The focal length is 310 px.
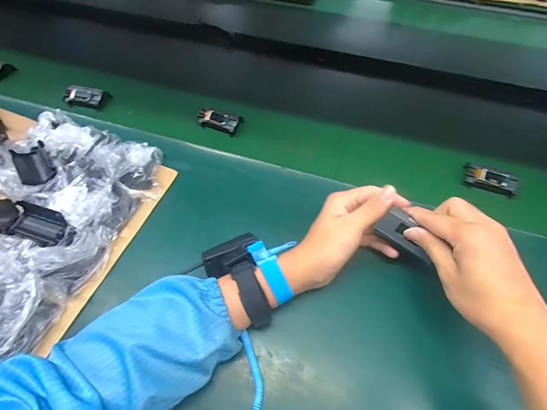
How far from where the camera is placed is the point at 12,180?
0.456 meters

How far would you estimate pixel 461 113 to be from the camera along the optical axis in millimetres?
956

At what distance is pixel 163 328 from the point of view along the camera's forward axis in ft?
0.994

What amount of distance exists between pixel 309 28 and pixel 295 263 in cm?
80.8

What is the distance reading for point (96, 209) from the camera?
415mm

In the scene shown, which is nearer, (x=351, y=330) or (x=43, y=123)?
(x=351, y=330)

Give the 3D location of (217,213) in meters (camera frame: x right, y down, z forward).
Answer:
(-0.083, 0.012, 0.467)

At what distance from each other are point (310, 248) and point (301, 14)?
786 mm

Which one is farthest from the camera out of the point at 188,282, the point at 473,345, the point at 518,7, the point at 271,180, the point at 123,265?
the point at 518,7

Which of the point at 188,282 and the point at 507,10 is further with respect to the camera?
the point at 507,10

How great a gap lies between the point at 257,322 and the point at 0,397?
0.229 meters

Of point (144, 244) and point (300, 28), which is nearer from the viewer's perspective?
point (144, 244)

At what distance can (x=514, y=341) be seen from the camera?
0.254 metres

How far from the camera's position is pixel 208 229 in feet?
1.505

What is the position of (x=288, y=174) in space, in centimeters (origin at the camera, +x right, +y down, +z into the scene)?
(2.2, -4.7, 47.8)

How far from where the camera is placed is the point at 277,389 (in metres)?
0.340

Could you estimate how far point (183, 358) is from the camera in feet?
0.967

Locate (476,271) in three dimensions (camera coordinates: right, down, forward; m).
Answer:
(0.180, 0.059, 0.279)

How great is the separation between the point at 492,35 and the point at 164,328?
1007 millimetres

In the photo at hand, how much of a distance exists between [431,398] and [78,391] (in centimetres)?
35.7

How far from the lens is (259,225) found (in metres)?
0.460

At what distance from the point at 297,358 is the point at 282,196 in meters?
0.217

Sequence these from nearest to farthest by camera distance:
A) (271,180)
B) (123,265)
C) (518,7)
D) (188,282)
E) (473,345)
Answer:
(188,282), (473,345), (123,265), (271,180), (518,7)
